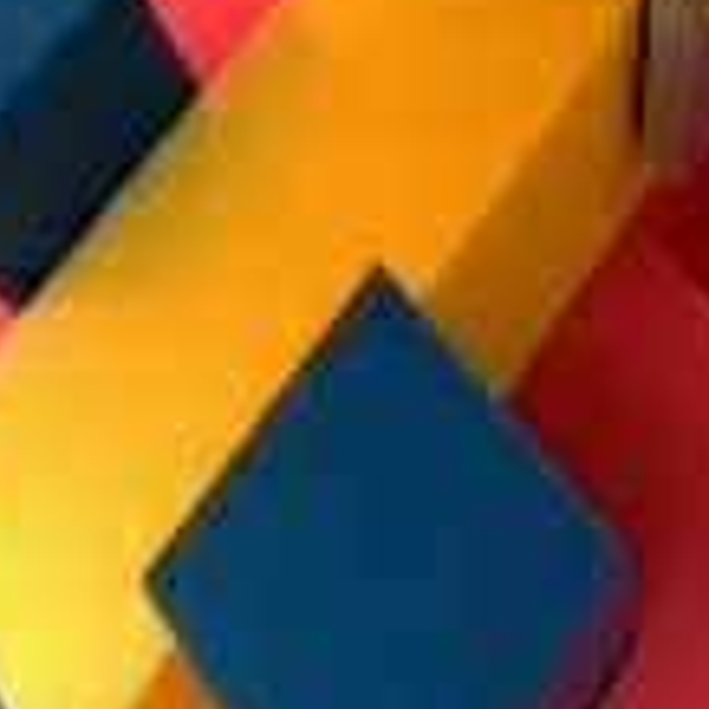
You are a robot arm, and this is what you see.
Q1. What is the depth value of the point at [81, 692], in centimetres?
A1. 12.0

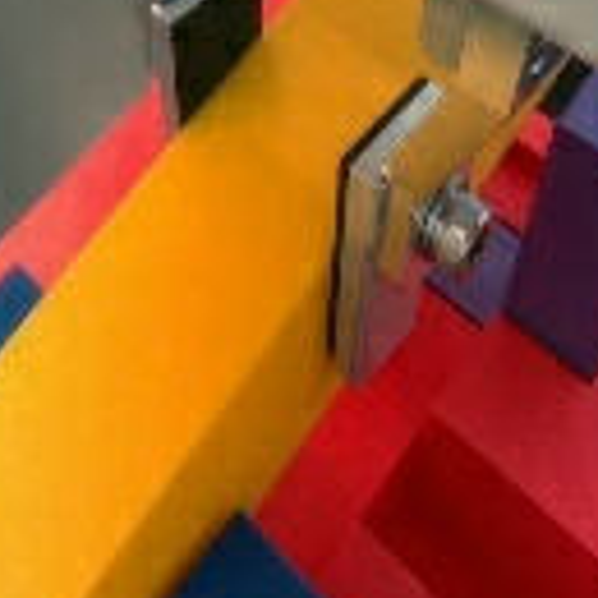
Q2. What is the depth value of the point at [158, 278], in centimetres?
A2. 12.1

